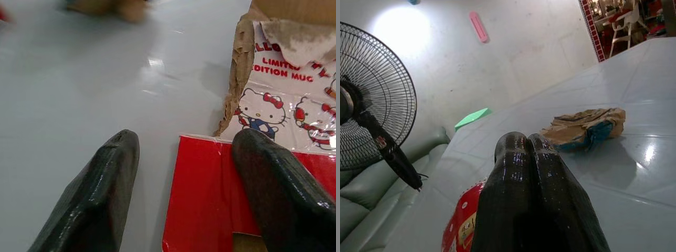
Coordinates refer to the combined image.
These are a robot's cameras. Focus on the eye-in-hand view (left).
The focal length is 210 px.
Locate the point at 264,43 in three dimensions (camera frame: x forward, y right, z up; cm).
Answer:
(14.2, 6.7, 5.5)

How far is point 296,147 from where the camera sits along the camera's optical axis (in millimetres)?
113

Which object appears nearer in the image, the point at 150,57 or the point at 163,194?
the point at 163,194

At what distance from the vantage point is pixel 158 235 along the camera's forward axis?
0.291 ft

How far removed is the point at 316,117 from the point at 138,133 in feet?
0.354

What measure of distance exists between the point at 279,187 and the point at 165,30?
0.480 ft

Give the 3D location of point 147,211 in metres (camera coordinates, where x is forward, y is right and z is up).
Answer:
(0.094, -0.008, -0.039)

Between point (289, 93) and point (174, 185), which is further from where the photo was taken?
point (289, 93)

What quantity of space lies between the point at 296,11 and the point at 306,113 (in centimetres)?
7.1

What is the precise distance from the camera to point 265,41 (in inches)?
5.62

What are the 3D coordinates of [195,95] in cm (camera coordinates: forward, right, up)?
(13.3, 1.9, 1.8)

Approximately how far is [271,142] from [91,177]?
0.067 meters

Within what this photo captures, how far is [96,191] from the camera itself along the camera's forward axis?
0.198 ft

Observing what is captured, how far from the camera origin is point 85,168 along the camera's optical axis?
6.6 centimetres

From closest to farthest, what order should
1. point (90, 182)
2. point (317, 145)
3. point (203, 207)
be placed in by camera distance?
point (90, 182) → point (203, 207) → point (317, 145)

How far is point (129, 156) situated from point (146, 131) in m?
0.029

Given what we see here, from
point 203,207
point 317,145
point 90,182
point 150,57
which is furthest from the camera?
point 150,57

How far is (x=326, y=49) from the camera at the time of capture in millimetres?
141

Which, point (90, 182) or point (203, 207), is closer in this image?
point (90, 182)

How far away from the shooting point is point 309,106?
0.132 meters

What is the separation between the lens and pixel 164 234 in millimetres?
85

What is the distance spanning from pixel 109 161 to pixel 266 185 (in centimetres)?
5.3

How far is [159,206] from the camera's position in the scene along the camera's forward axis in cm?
9.5
